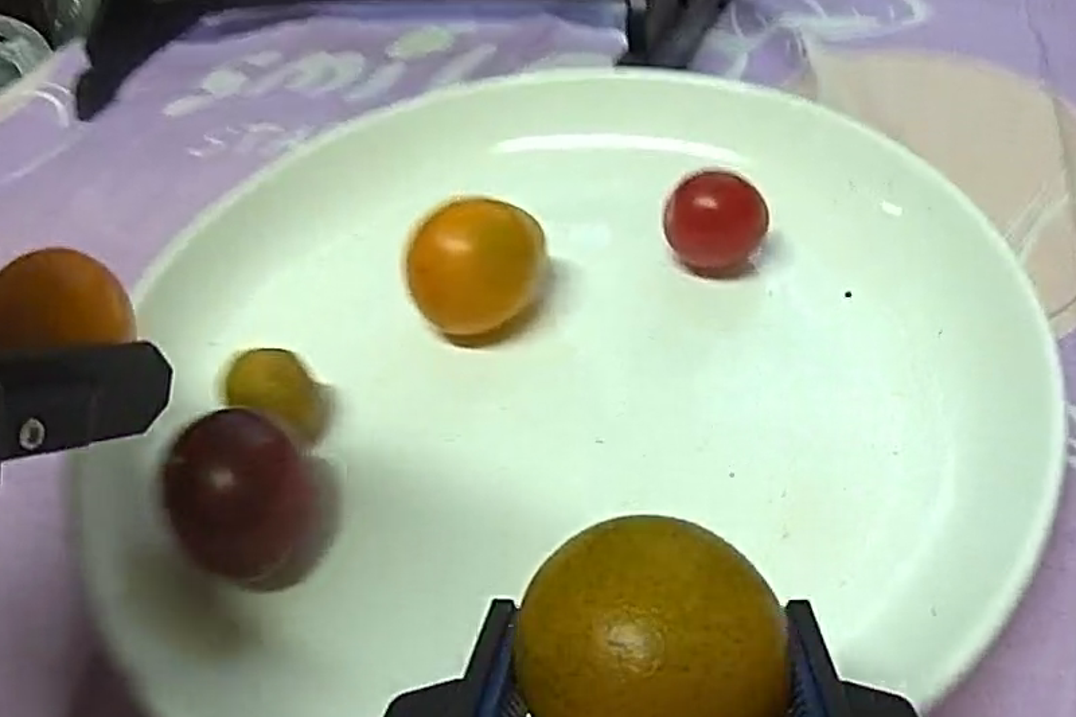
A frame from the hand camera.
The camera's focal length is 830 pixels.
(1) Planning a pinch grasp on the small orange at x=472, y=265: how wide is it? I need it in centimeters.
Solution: 3.9 cm.
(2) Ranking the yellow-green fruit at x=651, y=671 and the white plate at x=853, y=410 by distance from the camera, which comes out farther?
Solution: The white plate.
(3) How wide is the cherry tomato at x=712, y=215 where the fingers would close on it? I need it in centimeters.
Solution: 3.0 cm.
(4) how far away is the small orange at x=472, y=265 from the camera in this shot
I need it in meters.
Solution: 0.214 m.
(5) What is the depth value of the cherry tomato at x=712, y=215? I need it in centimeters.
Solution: 23.1 cm.
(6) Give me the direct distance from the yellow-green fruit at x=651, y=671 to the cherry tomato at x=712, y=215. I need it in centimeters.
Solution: 16.1 cm.
